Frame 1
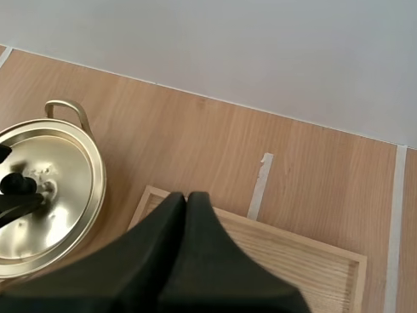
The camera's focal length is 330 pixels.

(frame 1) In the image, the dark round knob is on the left.
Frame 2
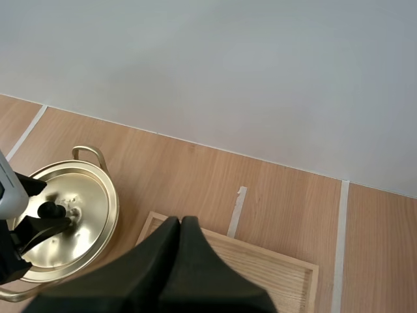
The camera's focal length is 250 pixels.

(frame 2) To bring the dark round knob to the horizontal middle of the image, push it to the right.
